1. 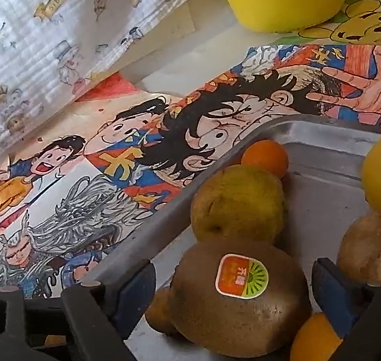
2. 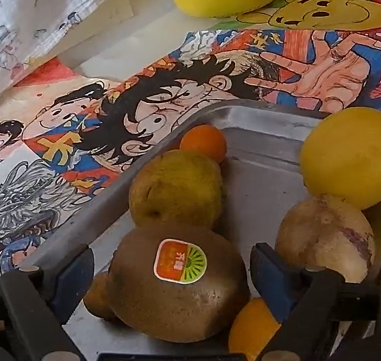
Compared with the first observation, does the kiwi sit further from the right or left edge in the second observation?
Right
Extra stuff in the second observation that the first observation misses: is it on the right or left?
Right
